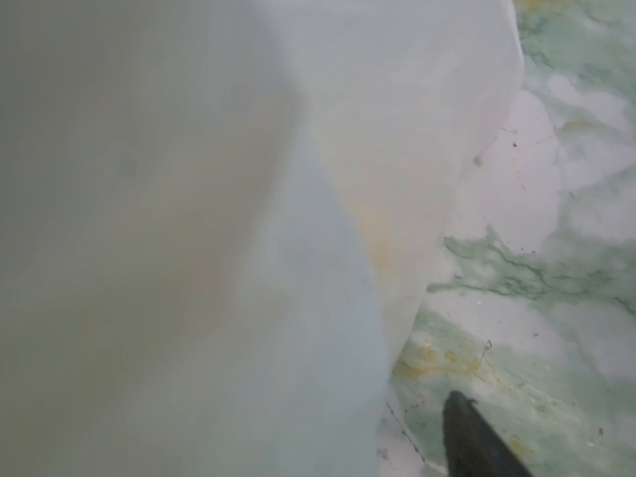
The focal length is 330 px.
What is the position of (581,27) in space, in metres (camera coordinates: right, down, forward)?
(0.140, -0.106, 0.159)

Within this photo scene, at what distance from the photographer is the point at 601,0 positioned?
0.523 feet

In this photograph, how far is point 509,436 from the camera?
13.4 centimetres

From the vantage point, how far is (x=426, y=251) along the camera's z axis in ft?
0.510

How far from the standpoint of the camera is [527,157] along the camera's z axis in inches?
6.03

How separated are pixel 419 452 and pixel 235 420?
0.265 ft

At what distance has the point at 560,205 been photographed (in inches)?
5.74

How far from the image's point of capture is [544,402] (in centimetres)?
13.4

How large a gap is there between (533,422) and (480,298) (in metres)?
0.051

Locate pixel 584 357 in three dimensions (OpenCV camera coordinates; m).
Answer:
(0.114, 0.047, 0.133)

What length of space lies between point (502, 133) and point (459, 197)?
4.0 centimetres

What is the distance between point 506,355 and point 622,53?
156 millimetres

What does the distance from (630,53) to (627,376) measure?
0.485ft

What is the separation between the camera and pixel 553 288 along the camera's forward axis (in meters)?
0.141

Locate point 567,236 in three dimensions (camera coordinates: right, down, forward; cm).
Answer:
(11.5, -0.1, 14.3)

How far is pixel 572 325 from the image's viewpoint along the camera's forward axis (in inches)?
5.36

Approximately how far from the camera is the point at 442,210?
0.517 feet

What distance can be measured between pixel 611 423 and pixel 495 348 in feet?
0.163
